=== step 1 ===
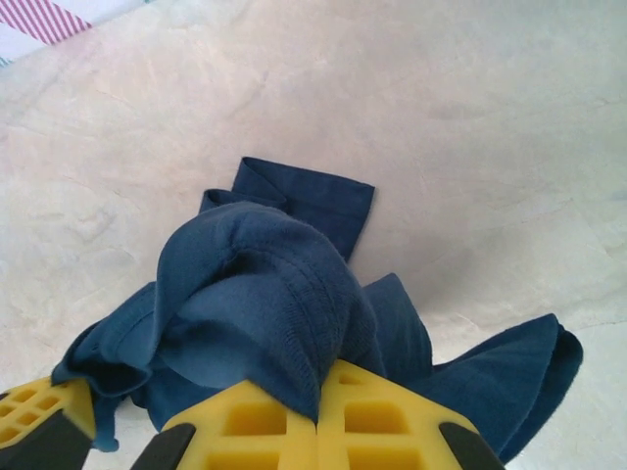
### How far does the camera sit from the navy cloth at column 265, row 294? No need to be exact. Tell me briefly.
The navy cloth at column 265, row 294 sits about 79 mm away.

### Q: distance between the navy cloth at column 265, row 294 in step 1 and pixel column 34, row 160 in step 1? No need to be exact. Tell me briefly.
Straight line: 580 mm.

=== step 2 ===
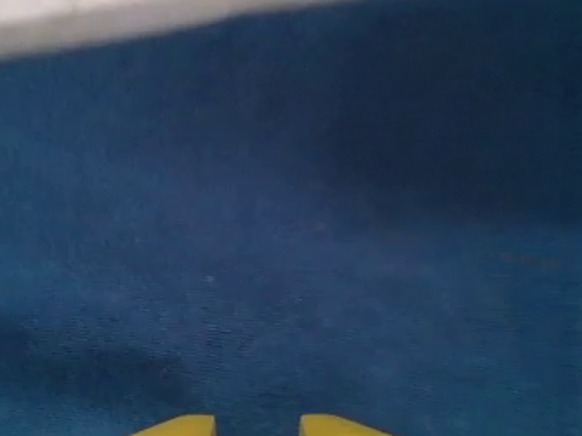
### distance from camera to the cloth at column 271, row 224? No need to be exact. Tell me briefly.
Approximately 127 mm.

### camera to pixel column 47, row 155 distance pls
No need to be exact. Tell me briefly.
About 132 mm.

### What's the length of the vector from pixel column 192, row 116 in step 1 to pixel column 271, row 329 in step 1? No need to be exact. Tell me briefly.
Approximately 363 mm.

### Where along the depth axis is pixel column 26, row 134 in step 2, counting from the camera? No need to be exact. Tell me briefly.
Close to 131 mm.

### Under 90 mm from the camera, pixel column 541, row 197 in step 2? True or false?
False

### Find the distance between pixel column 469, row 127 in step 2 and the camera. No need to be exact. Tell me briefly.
Depth: 113 mm.

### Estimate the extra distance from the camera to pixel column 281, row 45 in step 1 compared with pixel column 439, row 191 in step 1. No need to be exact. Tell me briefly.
Roughly 63 mm farther from the camera.

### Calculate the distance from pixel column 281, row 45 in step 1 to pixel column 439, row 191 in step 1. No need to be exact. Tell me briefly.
About 193 mm, straight-line.

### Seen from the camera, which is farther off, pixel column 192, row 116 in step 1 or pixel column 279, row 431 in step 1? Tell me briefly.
The farther one is pixel column 192, row 116 in step 1.

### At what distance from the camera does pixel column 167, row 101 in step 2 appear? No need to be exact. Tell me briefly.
It's 123 mm away.

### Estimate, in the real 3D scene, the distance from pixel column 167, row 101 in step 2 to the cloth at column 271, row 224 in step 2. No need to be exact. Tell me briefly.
The distance is about 30 mm.

